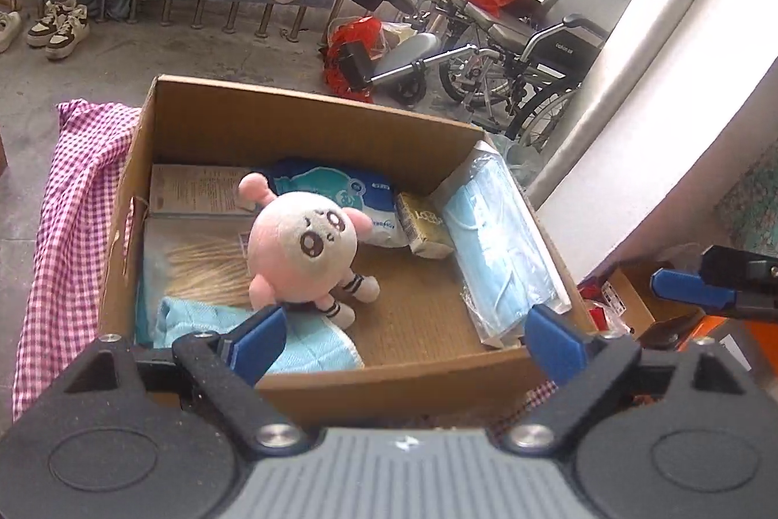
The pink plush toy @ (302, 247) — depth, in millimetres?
Approximately 320 millimetres
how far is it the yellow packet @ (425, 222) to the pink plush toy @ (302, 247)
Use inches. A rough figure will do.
Approximately 7 inches
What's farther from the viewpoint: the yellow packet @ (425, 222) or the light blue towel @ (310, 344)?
The yellow packet
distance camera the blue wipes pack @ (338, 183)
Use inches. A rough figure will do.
Approximately 18 inches
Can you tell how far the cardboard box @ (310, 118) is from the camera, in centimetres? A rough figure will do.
Approximately 42 centimetres
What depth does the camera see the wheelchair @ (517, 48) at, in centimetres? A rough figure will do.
Approximately 122 centimetres
